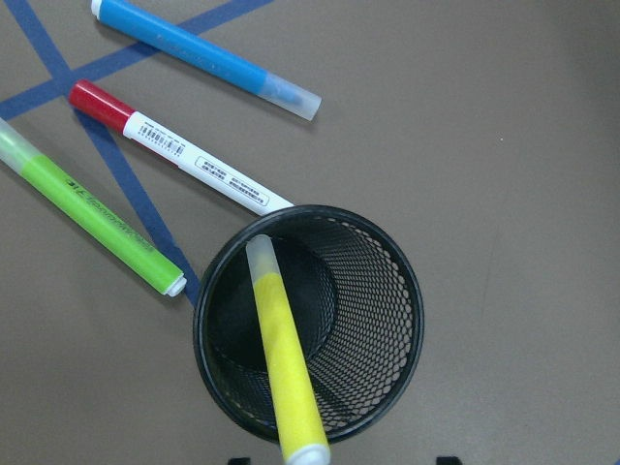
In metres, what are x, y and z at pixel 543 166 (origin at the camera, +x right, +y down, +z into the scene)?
(0.166, -0.048, 0.318)

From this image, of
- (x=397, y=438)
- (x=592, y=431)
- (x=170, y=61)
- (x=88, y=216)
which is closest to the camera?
(x=88, y=216)

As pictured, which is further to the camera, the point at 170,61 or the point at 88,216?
the point at 170,61

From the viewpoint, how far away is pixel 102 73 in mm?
245

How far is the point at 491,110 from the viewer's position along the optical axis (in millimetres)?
309

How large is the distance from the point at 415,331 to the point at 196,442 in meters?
0.14

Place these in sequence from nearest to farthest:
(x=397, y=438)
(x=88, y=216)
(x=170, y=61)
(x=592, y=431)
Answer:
(x=88, y=216) → (x=170, y=61) → (x=397, y=438) → (x=592, y=431)

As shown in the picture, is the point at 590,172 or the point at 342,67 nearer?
the point at 342,67

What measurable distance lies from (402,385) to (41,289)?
0.18 metres

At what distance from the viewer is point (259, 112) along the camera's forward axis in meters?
0.27

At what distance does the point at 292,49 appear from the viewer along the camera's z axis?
27.5 cm

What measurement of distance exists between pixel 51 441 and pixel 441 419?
0.22m

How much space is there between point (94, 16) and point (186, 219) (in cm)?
12.1

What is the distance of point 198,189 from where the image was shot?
0.25 metres

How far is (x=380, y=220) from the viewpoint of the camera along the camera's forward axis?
0.927ft

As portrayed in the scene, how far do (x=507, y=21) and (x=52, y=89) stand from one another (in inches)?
11.70

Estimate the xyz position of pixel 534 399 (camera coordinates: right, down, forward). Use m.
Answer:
(0.151, 0.112, 0.303)

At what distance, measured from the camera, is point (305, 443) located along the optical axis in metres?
0.14

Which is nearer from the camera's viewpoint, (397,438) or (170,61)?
(170,61)

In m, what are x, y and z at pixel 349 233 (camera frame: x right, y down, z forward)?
(0.017, 0.000, 0.193)

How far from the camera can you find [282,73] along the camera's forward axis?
10.71 inches

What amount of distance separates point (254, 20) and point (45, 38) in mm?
115

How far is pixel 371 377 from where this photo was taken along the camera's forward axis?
0.20 m
